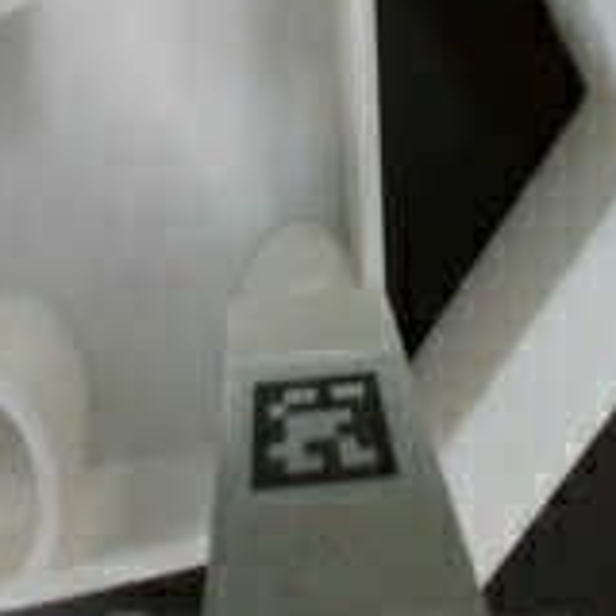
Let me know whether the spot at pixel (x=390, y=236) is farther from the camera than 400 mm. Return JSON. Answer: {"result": false}
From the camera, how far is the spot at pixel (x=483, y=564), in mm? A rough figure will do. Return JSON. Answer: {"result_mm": 129}
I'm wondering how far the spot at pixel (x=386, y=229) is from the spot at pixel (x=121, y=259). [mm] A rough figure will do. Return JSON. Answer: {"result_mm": 64}
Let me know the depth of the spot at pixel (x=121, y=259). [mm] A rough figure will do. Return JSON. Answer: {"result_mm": 147}
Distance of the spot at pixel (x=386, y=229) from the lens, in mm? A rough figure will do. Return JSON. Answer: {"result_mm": 147}
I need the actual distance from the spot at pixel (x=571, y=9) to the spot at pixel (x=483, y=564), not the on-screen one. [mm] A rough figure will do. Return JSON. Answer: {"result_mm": 65}
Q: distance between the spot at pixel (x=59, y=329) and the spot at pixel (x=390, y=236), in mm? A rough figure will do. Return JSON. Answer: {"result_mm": 81}
